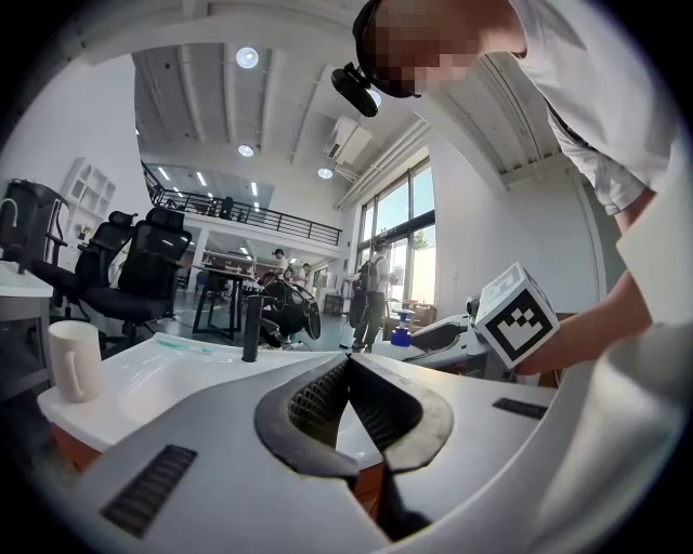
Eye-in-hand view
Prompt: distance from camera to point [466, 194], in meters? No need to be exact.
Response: 2.23 meters

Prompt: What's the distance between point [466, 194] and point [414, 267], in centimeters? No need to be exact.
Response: 188 centimeters

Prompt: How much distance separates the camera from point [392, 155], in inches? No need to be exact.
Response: 156 inches

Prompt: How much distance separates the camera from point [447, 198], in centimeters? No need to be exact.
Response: 258 centimeters

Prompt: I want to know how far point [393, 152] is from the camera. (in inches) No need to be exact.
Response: 154 inches

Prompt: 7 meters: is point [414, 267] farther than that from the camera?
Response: no

